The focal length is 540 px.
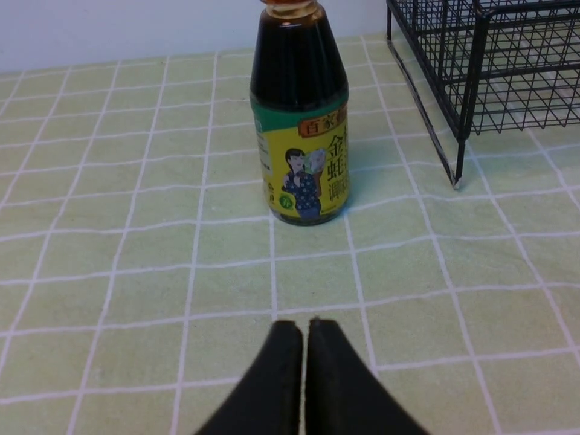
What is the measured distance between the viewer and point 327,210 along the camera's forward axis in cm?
33.9

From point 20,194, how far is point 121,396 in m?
0.201

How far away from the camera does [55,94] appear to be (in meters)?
0.509

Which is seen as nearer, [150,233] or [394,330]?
[394,330]

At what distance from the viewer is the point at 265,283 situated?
0.312 metres

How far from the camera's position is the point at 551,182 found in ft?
1.169

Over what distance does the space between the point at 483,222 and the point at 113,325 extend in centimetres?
22.5

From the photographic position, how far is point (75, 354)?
286mm

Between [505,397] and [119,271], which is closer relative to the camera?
[505,397]

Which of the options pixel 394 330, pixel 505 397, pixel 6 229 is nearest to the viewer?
pixel 505 397

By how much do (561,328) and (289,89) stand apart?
18.4 cm

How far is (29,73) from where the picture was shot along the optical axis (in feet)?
1.788

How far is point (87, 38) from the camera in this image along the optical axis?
53.8 cm

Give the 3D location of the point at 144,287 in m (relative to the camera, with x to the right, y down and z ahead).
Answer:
(-0.085, 0.041, 0.317)

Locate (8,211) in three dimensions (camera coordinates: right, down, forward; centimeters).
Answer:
(-19.5, -0.4, 38.2)

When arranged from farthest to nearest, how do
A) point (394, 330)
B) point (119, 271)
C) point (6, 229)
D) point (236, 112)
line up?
1. point (236, 112)
2. point (6, 229)
3. point (119, 271)
4. point (394, 330)

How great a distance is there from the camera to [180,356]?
0.279 m

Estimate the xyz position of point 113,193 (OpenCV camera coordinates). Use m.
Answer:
(-0.125, -0.017, 0.389)

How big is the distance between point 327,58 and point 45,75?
36.8 centimetres

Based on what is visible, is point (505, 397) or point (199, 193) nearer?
point (505, 397)

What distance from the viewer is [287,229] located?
0.344 metres

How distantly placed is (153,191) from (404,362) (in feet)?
0.700

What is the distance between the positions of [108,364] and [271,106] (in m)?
0.159
